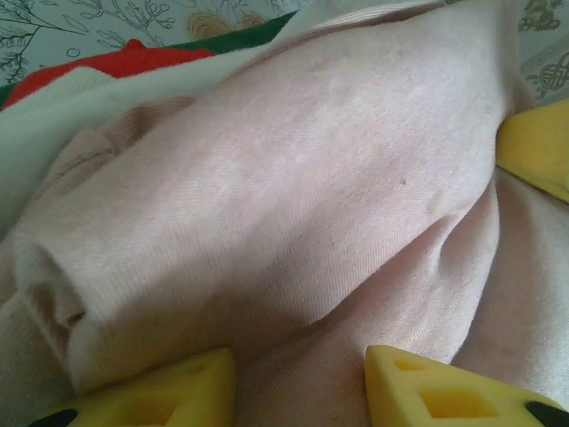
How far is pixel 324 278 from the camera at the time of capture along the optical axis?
0.301 ft

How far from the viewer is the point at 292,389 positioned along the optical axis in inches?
3.37

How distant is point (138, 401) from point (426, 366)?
5.6cm

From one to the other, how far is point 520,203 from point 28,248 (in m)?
0.150

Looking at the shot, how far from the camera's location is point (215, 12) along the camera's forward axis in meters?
0.249

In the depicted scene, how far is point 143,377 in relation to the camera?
2.94 inches

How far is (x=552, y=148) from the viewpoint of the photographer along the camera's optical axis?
0.133 m

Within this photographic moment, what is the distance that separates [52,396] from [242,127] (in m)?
0.061

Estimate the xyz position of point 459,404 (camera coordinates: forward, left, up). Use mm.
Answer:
(70, -32, -35)

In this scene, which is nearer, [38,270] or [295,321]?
[38,270]

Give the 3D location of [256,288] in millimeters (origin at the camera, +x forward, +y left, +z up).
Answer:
(86, 6, -17)

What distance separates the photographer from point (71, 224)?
62 millimetres

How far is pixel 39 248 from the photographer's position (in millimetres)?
61

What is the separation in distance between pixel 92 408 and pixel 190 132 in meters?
0.051

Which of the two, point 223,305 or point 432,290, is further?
point 432,290

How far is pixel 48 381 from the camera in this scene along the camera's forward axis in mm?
69

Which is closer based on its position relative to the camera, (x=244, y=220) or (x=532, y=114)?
(x=244, y=220)
